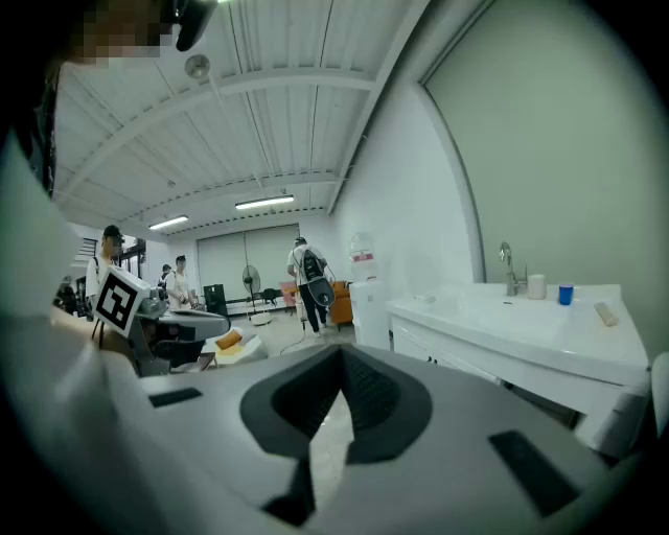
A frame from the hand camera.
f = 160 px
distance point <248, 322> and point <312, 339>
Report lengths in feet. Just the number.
6.9
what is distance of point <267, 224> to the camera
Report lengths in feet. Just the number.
14.1
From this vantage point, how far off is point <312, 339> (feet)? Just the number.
7.6
